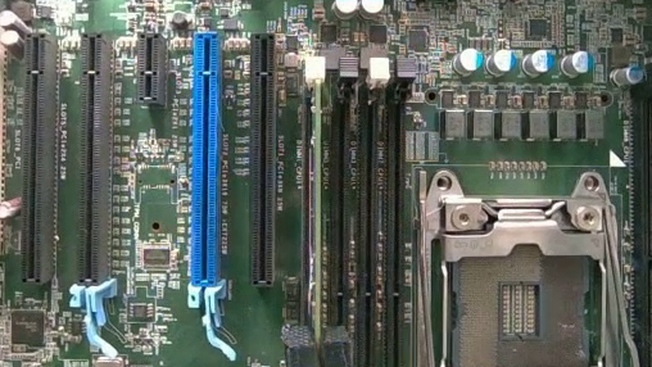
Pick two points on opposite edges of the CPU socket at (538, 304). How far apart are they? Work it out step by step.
Real size ≈ 7.8 cm
Endpoints: (419, 303), (625, 305)
Apparent size = √((625 - 419)² + (305 - 303)²) = 206 px
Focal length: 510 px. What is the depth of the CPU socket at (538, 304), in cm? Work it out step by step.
Distance from the camera = focal length · real size / apparent size = 510 · 7.8 / 206 = 19.3 cm
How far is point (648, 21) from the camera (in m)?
0.194
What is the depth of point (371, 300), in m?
0.187
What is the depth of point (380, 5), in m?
0.184
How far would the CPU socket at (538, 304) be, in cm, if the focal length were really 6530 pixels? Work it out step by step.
Distance from the camera = focal length · real size / apparent size = 6530 · 7.8 / 206 = 247.3 cm
